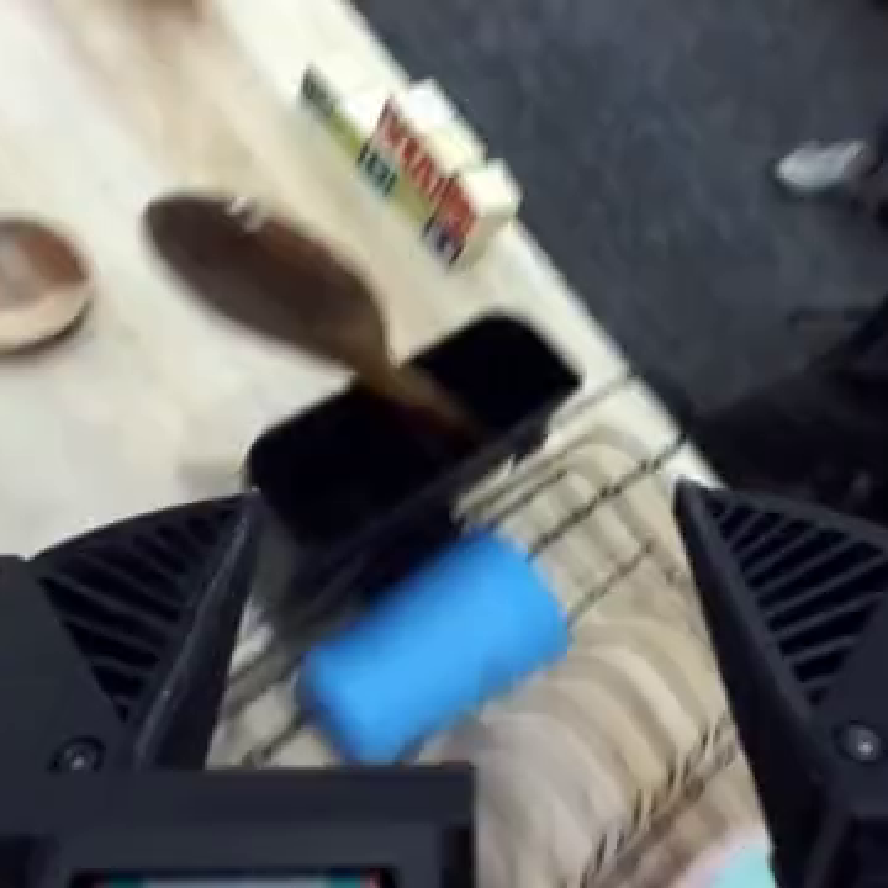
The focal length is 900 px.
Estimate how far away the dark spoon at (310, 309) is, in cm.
29.1
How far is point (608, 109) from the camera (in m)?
2.00
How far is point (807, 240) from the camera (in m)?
2.07
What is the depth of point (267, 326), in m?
0.28
